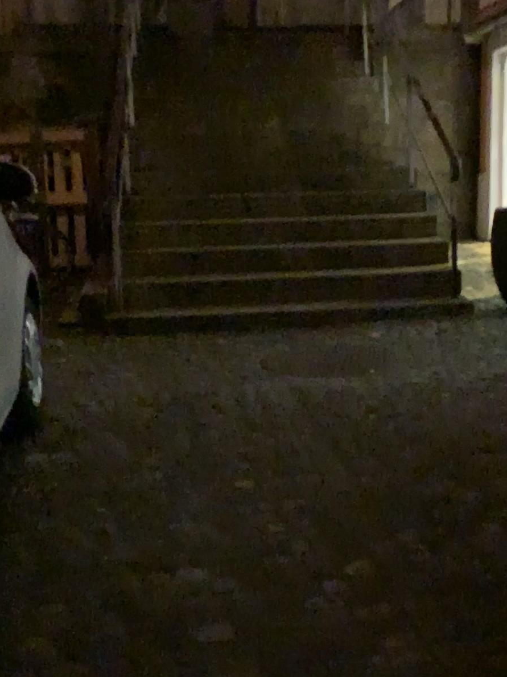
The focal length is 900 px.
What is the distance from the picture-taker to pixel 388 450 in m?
3.39

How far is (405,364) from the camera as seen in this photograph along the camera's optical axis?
4488 millimetres

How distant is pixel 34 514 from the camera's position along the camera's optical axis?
3017 mm

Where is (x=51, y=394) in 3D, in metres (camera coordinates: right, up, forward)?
(-0.93, -0.26, 4.21)

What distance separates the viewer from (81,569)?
2.64 meters

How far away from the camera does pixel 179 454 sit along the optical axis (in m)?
3.44

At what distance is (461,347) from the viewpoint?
475 cm

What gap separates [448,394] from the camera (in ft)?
13.0

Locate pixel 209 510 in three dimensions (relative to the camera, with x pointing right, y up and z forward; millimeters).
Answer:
(-143, -561, 2971)

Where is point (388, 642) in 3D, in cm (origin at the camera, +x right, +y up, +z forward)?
(33, -74, 220)

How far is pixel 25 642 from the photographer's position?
228cm

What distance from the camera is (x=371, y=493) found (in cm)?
304
